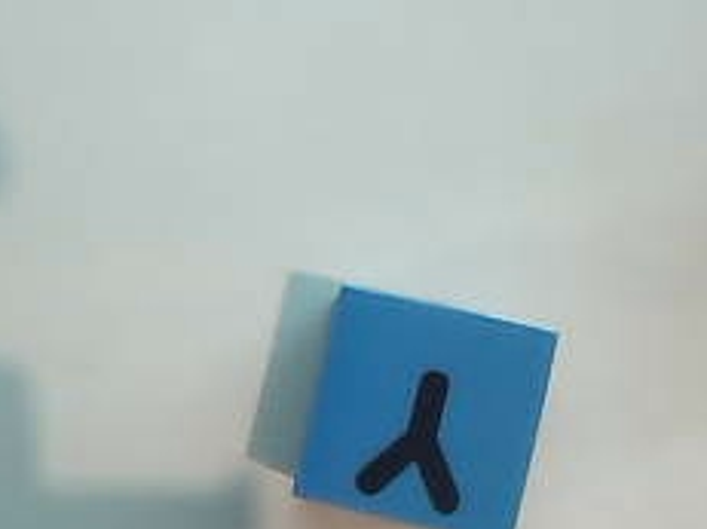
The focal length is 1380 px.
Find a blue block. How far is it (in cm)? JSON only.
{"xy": [430, 389], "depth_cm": 31.4}
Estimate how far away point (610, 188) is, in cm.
36.0
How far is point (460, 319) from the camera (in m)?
0.313
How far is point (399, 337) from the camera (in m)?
0.315
